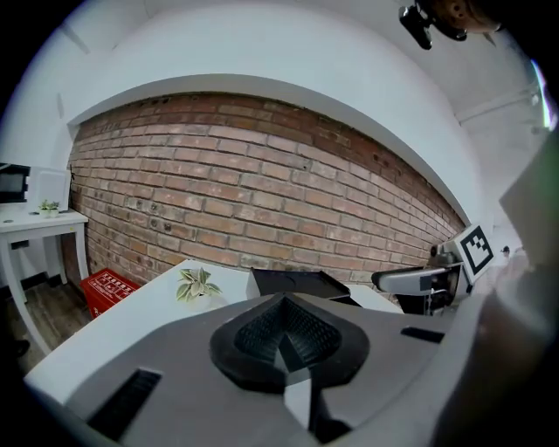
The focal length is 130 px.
When you look at this photo, can you tell me which of the two, point (x=279, y=141) or the small green plant at pixel (x=196, y=285), is positioned farther away from the camera that took it?
Answer:
point (x=279, y=141)
Work out how far point (x=251, y=317) is from the camera's viewpoint. [cm]
Answer:
about 6.8 centimetres
What is the distance between the camera and point (x=344, y=221)? [cm]
Answer:
about 51.6 centimetres
